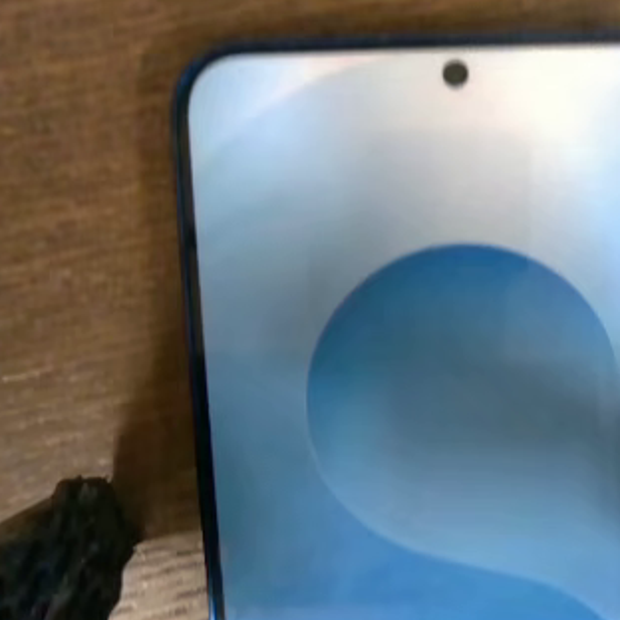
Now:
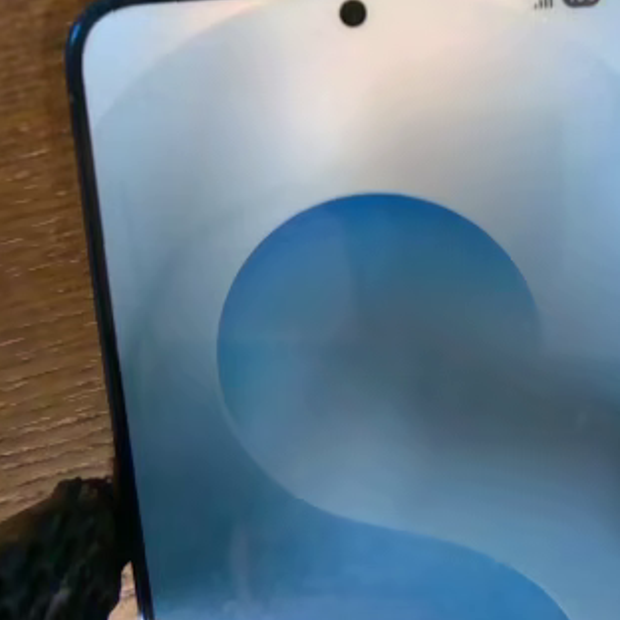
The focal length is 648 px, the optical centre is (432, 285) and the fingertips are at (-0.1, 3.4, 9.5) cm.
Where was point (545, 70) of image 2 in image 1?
out of view
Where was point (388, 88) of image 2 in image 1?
[486, 146]
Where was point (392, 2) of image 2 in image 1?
[494, 66]
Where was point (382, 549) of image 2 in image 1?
[439, 574]
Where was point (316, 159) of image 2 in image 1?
[415, 211]
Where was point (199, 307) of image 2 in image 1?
[292, 345]
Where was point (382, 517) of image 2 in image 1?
[450, 547]
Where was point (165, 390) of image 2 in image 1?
[252, 426]
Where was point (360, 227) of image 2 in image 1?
[452, 276]
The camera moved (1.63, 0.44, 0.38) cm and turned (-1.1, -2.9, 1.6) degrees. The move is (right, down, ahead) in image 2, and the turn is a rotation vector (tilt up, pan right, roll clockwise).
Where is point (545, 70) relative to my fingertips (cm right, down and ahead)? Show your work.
Same point in image 1: out of view, so can't triangulate
Estimated depth ≈ 7.9 cm
Right of the camera = (x - centre x) * depth / focal length = (545 - 432) * 7.9 / 648 = 1.4 cm
Down from the camera = (y - centre y) * depth / focal length = (70 - 285) * 7.9 / 648 = -2.6 cm
From the fingertips = (right, down, depth) - fingertips = (1.4, -2.6, 7.9) - (-0.1, 3.4, 9.5) = (1.5, -6.0, -1.6) cm
Would closing now pinch that exact spot? no
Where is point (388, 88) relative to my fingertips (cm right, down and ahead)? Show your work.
Same point in image 1: (486, 146)
Lens distortion: small
With the camera's turn undone = (486, 146) rotated by (1.1, 2.9, -1.6) degrees = (515, 130)
Shift in x = 515 - 388 = 127 px
Pixels from centre = 515 - 432 = 83 px
Depth = (focal length * move right - pixels from centre * move ahead) / shift = (648 * 1.63 - 83 * 0.38) / 127 = (1056.24 - 31.54) / 127 = 1024.7 / 127 = 8.1 cm
Right of the camera = (x - centre x) * depth / focal length = (388 - 432) * 8.1 / 648 = -0.5 cm
Down from the camera = (y - centre y) * depth / focal length = (88 - 285) * 8.1 / 648 = -2.5 cm
From the fingertips = (right, down, depth) - fingertips = (-0.5, -2.5, 8.1) - (-0.1, 3.4, 9.5) = (-0.4, -5.9, -1.4) cm
Would closing now pinch that exact spot? no
